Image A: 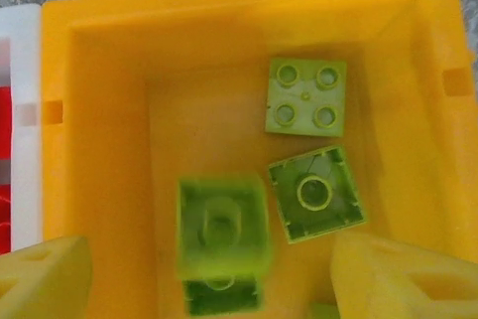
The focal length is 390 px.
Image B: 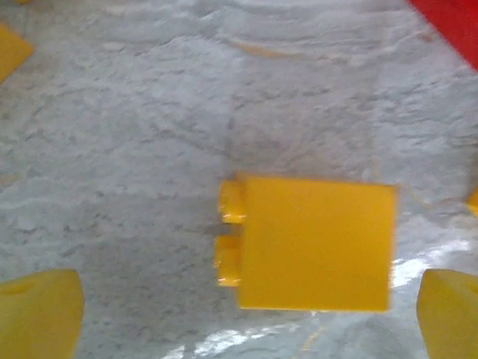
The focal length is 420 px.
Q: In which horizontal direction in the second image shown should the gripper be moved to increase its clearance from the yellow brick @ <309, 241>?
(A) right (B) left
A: B
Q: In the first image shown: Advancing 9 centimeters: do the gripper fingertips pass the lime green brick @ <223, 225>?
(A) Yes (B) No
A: A
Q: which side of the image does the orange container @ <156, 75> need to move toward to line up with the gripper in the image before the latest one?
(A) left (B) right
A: B
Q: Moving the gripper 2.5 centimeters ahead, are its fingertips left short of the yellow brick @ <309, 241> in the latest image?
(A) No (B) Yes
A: A
